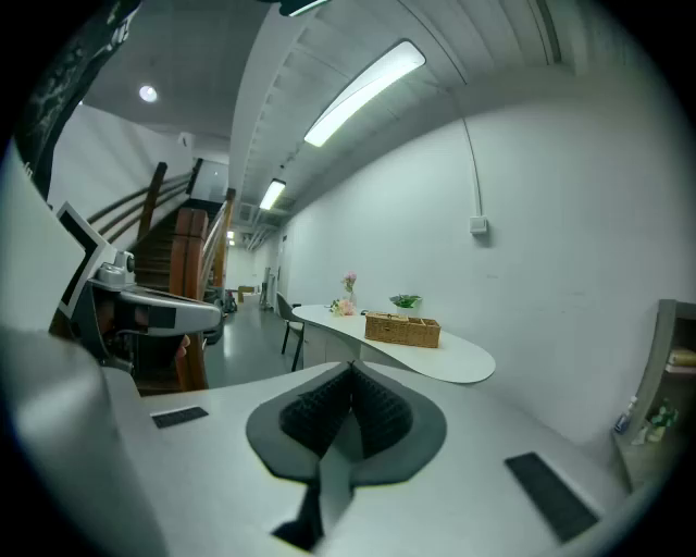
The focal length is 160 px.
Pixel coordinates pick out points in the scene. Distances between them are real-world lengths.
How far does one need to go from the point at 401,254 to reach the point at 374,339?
710 millimetres

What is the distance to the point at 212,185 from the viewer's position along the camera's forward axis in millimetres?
2792

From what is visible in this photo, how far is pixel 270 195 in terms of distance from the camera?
8.181 ft

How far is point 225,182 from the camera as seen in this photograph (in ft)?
9.11

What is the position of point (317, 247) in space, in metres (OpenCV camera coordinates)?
(-0.483, -0.483, 2.268)

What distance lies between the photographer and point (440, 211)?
93.1cm

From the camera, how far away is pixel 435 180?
3.130ft

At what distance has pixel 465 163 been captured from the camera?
780 millimetres

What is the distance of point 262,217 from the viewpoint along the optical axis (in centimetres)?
394.1

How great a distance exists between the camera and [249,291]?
430.0cm

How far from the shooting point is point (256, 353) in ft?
6.12

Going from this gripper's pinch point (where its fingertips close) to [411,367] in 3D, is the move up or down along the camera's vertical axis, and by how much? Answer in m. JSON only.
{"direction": "down", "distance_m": 0.207}

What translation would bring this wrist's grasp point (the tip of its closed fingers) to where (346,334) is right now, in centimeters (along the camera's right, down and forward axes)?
(-1.6, 18.5, 61.9)

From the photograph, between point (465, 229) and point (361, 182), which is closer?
point (465, 229)

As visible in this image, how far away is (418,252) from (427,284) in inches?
8.81

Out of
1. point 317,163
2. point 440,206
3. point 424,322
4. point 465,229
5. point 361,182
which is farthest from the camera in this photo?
point 317,163

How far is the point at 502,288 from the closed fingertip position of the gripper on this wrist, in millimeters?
930

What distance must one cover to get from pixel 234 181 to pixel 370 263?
2.74 m

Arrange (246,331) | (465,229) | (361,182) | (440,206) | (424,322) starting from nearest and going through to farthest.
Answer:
(424,322) → (465,229) → (440,206) → (361,182) → (246,331)

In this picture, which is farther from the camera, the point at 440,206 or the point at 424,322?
the point at 440,206

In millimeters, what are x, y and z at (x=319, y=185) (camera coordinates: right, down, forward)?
(-527, -1581, 2458)

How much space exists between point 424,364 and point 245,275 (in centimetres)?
494.4

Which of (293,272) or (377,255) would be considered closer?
(377,255)

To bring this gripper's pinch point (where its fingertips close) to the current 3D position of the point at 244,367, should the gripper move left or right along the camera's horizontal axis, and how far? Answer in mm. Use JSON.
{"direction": "left", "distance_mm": 1163}

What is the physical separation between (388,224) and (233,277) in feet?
14.69

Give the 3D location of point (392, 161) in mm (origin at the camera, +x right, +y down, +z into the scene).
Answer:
(365, -1081, 1270)

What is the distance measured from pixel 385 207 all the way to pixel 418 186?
1.061 ft
